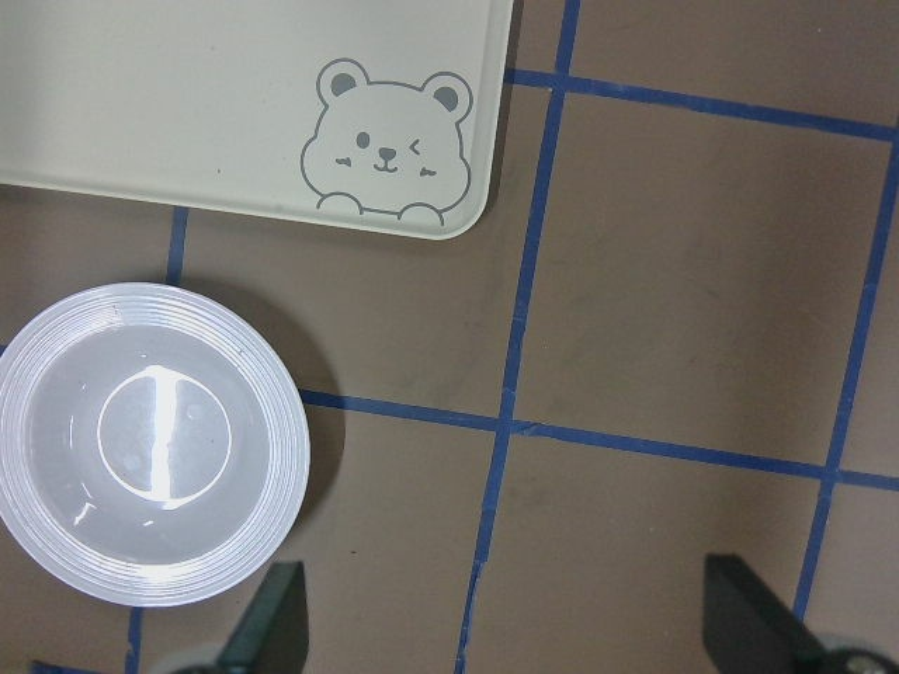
1. Is the target, the tray at 342,113, left or right of where the fingers are?
left
2. What's the horizontal offset of the white round plate at 155,434 from the tool tip in this view, in m?
left 0.223
3. If we only count the gripper's forward direction, how far is the tray at 342,113 from the fingertips, in m?
0.297
4. Quick check: fingertips to the white round plate at 155,434, along the approach axis, how far, in m?
0.292
